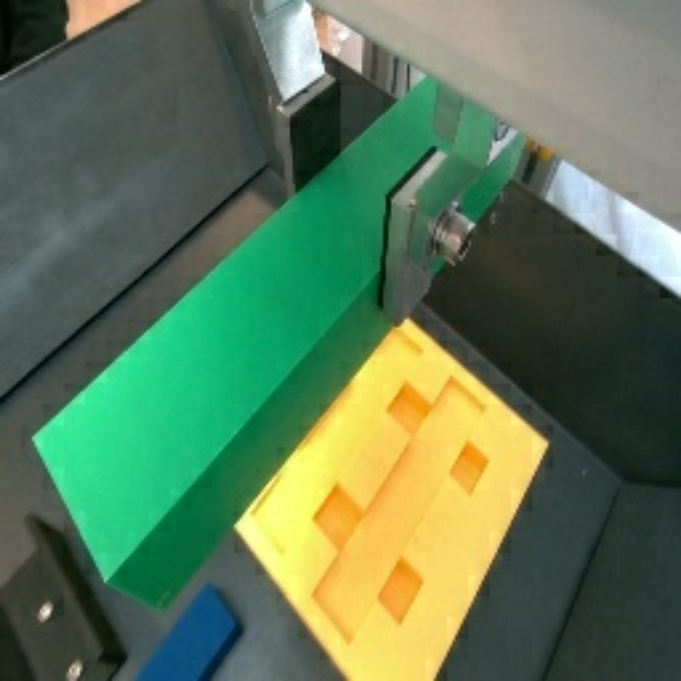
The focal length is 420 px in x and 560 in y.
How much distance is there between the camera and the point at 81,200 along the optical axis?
49.0 cm

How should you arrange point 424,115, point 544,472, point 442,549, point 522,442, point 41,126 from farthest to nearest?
1. point 41,126
2. point 544,472
3. point 522,442
4. point 442,549
5. point 424,115

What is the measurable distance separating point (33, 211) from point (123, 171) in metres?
0.104

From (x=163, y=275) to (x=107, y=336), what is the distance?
0.288 ft

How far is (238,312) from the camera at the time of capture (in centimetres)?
13.3

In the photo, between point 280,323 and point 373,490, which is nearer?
point 280,323

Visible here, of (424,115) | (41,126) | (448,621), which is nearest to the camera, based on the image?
(424,115)

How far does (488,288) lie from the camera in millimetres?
426

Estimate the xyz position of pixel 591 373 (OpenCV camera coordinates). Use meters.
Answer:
(0.242, 0.024, 0.385)

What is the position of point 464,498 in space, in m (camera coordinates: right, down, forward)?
(0.114, 0.104, 0.360)

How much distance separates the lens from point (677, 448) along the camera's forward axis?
358mm

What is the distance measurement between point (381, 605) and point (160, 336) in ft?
0.948

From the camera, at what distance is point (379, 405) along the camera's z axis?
0.408 meters

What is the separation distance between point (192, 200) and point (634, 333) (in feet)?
1.664

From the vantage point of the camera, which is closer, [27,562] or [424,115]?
[424,115]

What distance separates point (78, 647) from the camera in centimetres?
35.4

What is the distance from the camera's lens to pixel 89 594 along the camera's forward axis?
367mm

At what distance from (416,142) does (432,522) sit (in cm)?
25.8

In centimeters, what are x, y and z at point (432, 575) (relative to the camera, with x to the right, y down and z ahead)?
(8.0, 14.3, 33.4)

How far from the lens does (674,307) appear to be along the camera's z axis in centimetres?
30.8

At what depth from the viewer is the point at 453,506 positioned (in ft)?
1.171

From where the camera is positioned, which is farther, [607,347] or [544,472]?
[544,472]
